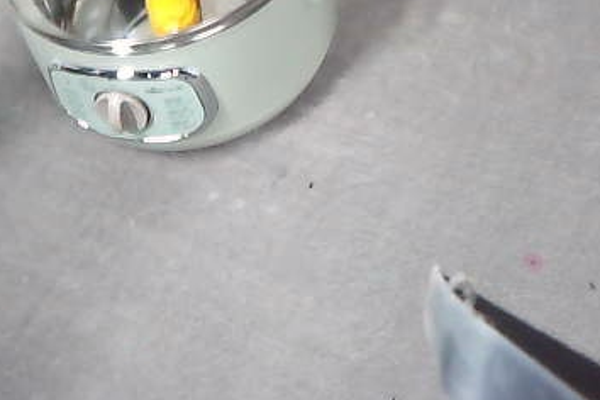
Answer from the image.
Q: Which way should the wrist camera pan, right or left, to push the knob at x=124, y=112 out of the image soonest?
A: right
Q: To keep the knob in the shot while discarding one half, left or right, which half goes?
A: right
